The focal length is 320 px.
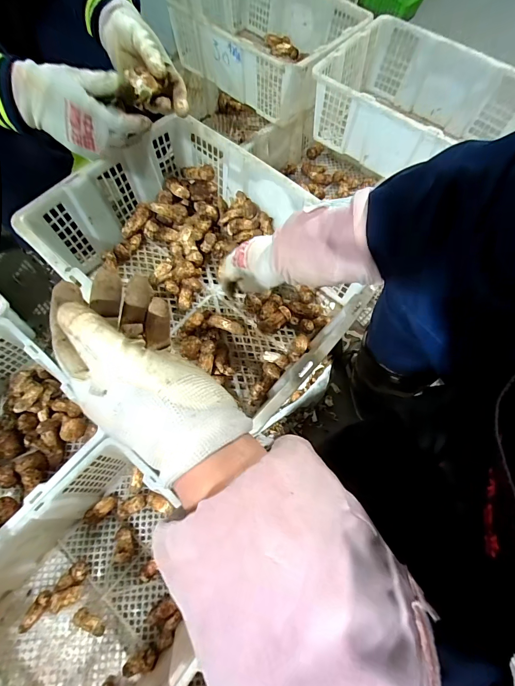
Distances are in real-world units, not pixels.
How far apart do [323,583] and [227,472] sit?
6.9 centimetres

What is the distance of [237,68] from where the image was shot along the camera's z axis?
0.864m

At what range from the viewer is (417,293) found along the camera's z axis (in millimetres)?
377

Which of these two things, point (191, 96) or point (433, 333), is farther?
point (191, 96)

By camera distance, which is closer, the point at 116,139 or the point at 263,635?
the point at 263,635

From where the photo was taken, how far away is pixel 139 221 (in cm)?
62.0

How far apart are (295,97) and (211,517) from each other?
3.443 feet

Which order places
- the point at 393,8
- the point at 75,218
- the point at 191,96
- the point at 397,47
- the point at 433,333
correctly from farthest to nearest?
the point at 393,8 → the point at 191,96 → the point at 397,47 → the point at 75,218 → the point at 433,333

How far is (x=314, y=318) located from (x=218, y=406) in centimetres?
43.2

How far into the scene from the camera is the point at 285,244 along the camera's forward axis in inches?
16.00

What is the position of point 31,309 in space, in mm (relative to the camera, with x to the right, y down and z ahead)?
(-612, -91, 867)

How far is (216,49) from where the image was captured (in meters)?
0.865

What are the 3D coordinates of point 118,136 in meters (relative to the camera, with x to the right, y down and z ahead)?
(-0.185, -0.276, 0.429)

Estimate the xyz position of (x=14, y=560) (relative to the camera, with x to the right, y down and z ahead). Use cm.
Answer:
(-43.1, 38.5, 56.9)

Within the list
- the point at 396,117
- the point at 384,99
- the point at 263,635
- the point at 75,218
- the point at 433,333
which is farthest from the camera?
the point at 384,99

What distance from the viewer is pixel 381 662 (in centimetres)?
14.9

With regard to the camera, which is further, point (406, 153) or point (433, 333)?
point (406, 153)

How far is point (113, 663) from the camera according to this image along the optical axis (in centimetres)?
59.5

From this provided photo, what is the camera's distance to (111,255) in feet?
2.009

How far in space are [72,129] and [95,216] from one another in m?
0.178

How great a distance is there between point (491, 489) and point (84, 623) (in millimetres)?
740

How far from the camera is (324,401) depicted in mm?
789

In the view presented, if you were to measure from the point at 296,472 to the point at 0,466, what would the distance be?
2.580 feet
